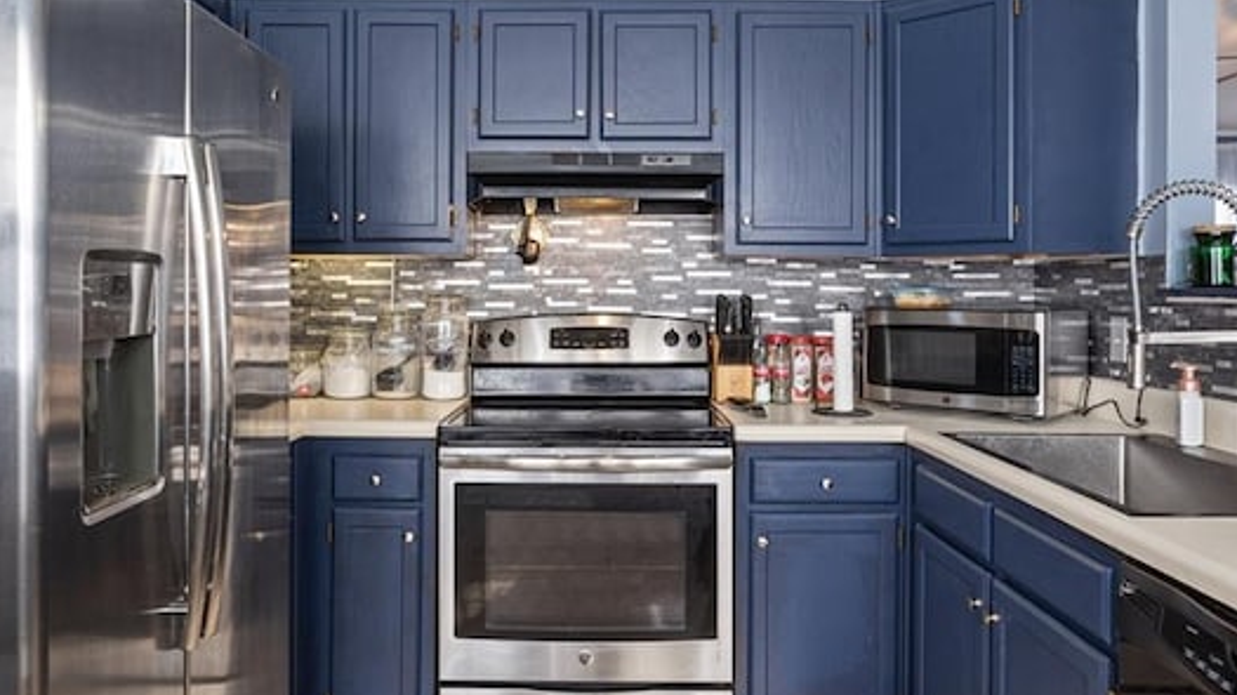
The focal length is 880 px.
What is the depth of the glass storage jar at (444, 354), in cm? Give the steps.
Edges: (446, 294), (442, 401)
Actual size ≈ 34.4 cm
Size in pixels = √((446 − 442)² + (401 − 294)²) = 107 px
Depth = focal length × actual size / size in pixels = 880 × 34.4 / 107 = 282.9 cm
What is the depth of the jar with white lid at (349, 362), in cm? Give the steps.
Edges: (346, 325), (346, 399)
Actual size ≈ 24.2 cm
Size in pixels = 399 − 325 = 74 px
Depth = focal length × actual size / size in pixels = 880 × 24.2 / 74 = 287.8 cm
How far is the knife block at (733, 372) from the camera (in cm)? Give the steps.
Edges: (734, 334), (734, 401)
Actual size ≈ 21.0 cm
Size in pixels = 401 − 334 = 67 px
Depth = focal length × actual size / size in pixels = 880 × 21.0 / 67 = 275.8 cm
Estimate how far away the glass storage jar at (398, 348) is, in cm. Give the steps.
Edges: (395, 308), (395, 399)
Actual size ≈ 29.8 cm
Size in pixels = 399 − 308 = 91 px
Depth = focal length × actual size / size in pixels = 880 × 29.8 / 91 = 288.2 cm
